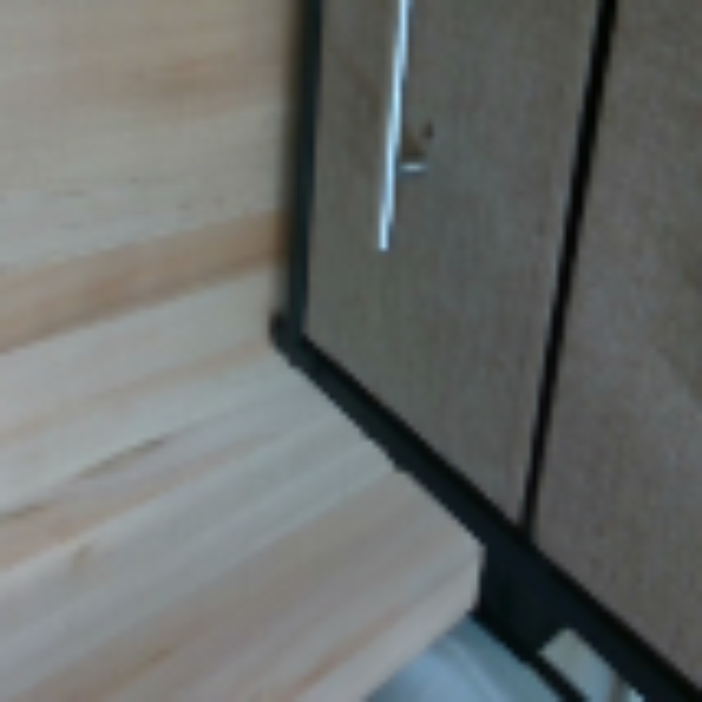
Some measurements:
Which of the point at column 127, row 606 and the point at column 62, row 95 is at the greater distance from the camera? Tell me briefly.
Farther: the point at column 127, row 606

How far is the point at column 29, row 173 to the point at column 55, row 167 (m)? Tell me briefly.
approx 0.015m

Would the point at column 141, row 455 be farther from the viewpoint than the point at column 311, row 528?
no

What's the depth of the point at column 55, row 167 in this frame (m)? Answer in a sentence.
It's roughly 0.473m from the lens.

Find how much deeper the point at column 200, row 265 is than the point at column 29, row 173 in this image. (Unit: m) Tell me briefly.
By about 0.097m.

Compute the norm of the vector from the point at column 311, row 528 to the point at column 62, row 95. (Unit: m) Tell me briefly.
Somewhere around 0.364m.

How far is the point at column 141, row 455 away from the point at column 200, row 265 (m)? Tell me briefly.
Just about 0.108m.

